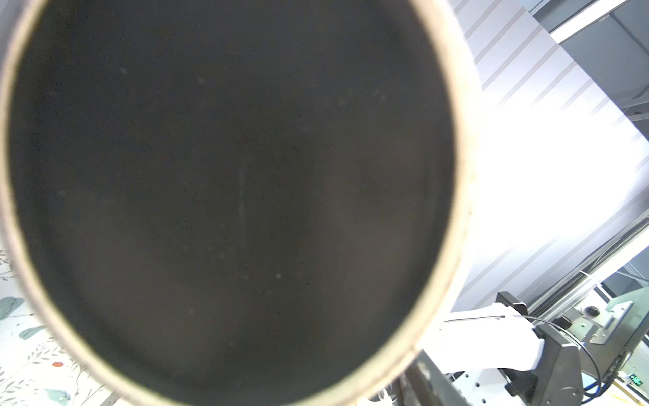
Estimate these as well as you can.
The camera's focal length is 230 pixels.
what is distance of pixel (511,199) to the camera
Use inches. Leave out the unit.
23.2
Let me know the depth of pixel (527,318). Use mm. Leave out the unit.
298
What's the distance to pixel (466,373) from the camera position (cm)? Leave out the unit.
34.2
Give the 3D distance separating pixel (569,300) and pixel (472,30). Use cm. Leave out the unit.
67.6
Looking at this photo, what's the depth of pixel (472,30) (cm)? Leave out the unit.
53.7
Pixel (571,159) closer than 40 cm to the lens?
nope
